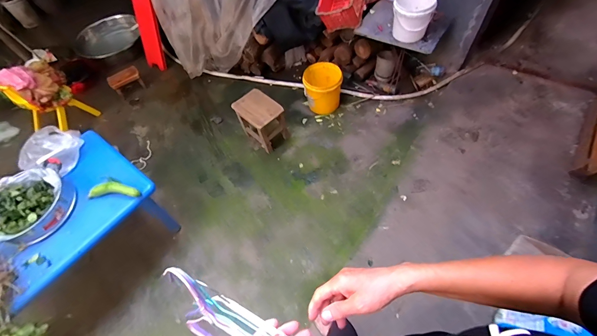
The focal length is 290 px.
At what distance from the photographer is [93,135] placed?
144.3cm

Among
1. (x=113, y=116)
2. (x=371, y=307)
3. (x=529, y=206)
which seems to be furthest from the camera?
(x=113, y=116)

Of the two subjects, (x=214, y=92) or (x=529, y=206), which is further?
(x=214, y=92)

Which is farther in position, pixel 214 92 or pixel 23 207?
pixel 214 92

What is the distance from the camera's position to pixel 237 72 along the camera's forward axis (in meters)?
2.214

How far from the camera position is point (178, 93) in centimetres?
216.0

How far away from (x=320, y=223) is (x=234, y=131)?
0.899 meters

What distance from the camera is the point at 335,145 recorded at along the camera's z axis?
72.86 inches

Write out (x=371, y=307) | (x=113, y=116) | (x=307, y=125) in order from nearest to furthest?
(x=371, y=307) < (x=307, y=125) < (x=113, y=116)

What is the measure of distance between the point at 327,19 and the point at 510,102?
1224 mm

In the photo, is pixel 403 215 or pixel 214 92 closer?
pixel 403 215

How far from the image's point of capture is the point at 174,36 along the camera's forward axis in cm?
198.6

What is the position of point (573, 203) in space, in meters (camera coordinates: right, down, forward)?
(1.352, 0.174, 1.403)

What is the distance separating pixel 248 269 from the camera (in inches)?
56.33

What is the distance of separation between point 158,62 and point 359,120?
167.1cm

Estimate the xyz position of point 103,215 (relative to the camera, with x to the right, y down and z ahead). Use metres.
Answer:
(-0.806, 0.196, 1.181)

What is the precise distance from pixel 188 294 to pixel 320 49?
5.772ft

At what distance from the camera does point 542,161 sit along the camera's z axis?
1553mm

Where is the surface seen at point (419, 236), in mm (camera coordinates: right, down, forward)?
(596, 338, 1410)

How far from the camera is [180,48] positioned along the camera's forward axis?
204.6 centimetres

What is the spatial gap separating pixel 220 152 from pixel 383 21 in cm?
128.5

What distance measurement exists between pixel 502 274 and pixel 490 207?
1301 millimetres

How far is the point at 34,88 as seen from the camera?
1.691 m
